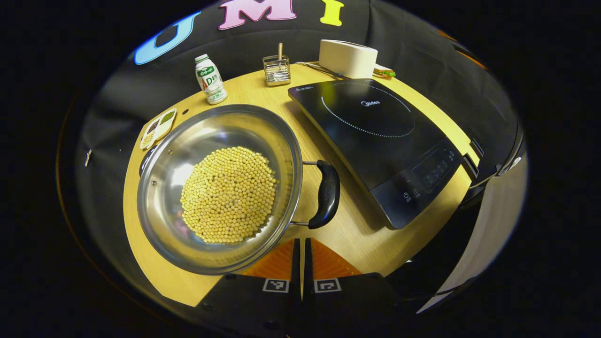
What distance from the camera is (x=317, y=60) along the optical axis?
0.516m

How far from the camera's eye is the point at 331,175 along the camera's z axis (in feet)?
0.496

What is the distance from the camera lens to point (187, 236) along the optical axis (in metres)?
0.161

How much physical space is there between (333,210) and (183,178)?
261mm

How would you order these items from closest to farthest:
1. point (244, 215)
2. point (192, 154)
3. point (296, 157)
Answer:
point (296, 157) → point (244, 215) → point (192, 154)

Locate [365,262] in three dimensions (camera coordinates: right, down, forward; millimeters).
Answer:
(90, 143, 158)

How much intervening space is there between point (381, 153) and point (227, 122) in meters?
0.255

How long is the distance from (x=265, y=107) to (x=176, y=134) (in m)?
0.223

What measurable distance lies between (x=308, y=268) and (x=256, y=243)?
103mm

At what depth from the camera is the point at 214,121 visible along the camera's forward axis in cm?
22.6

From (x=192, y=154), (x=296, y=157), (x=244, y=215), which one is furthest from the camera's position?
(x=192, y=154)

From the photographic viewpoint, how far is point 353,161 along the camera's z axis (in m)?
0.185

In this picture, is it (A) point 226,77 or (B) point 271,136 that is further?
(A) point 226,77

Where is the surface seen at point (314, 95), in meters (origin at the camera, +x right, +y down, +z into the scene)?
(0.028, -0.173, 0.263)

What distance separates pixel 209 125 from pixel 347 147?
0.241m

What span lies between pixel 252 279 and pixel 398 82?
761 millimetres

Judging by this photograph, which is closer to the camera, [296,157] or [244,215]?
[296,157]

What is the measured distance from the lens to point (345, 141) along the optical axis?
0.201 meters

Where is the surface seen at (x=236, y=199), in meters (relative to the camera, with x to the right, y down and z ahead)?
(-0.093, 0.045, 0.203)

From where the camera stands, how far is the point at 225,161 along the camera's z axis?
23.4 cm

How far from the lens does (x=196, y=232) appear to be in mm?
173

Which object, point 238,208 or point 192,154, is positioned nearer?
point 238,208

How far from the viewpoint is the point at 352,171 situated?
0.183 meters
